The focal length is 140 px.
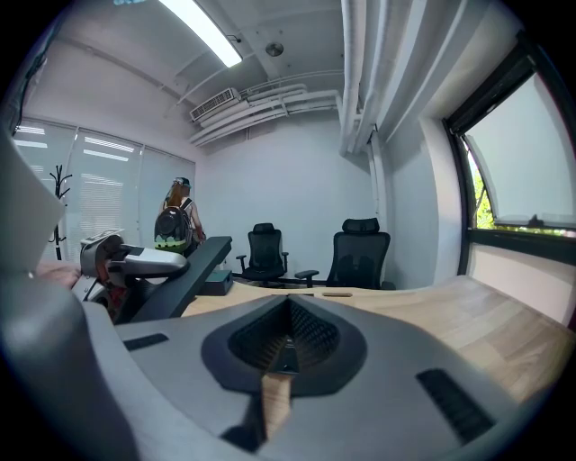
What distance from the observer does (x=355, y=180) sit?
5.498 ft

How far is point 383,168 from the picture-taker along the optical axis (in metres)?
1.312

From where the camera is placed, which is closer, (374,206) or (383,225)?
(383,225)

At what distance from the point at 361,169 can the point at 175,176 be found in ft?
9.812

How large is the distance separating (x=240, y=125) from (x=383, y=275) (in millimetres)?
2880

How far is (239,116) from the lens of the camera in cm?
166.0

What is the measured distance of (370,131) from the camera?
3.540ft

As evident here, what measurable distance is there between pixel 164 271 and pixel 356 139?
1.906m

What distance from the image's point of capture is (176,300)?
0.333ft

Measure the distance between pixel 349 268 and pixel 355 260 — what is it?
81 mm

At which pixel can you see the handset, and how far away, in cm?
[206,262], 15.7 cm

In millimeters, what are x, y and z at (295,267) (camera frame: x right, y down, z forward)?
(125, 595, 1979)

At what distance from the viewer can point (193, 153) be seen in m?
2.178

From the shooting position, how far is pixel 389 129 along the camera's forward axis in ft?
3.406

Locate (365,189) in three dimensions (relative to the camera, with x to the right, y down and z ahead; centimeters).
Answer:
(105.2, -51.6, 163.8)

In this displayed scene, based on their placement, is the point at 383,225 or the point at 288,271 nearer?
the point at 383,225

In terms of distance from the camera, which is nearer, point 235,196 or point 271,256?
point 271,256

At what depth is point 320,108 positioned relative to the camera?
4.979 ft
